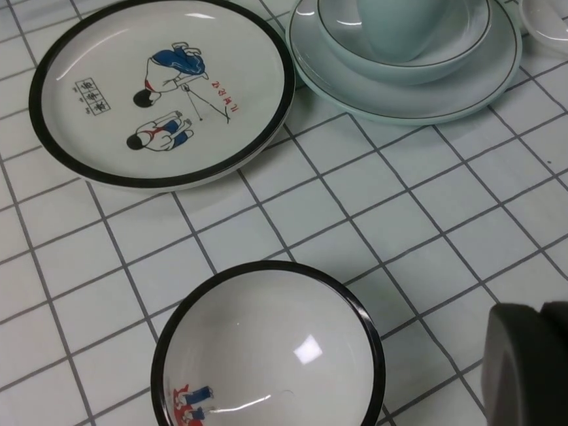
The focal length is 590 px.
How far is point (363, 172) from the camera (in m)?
0.418
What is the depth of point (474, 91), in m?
0.446
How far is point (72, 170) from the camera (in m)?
0.390
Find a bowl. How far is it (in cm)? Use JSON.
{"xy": [268, 355], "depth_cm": 33.4}
